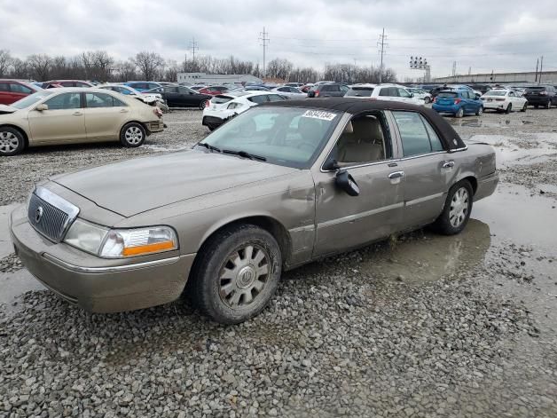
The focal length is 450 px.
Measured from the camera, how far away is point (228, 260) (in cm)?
307

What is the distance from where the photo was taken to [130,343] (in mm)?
3017

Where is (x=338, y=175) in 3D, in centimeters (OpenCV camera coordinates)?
(48, -27, 362)

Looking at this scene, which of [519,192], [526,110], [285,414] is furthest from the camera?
[526,110]

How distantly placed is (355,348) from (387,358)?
222 millimetres

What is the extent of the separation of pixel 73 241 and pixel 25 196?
458 centimetres

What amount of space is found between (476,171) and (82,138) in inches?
351

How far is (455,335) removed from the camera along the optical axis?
3227 millimetres

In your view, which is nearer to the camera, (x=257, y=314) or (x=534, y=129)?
(x=257, y=314)

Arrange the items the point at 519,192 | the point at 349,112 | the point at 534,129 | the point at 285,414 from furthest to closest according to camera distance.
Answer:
the point at 534,129 → the point at 519,192 → the point at 349,112 → the point at 285,414

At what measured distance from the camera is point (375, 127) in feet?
14.3

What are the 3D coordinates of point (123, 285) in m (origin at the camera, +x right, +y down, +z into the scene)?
(-0.91, 0.45, 2.66)

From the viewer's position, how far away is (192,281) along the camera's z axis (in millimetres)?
3027

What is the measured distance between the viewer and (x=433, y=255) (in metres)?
4.75

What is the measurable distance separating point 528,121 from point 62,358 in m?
24.7

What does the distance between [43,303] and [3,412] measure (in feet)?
4.00

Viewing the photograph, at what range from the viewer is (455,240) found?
5234mm

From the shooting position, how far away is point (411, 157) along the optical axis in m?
4.48

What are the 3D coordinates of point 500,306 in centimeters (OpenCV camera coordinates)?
(180, 79, 365)

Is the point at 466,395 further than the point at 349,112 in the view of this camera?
No

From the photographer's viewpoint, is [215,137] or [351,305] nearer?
[351,305]

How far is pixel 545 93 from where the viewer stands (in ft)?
109

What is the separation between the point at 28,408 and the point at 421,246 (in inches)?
155
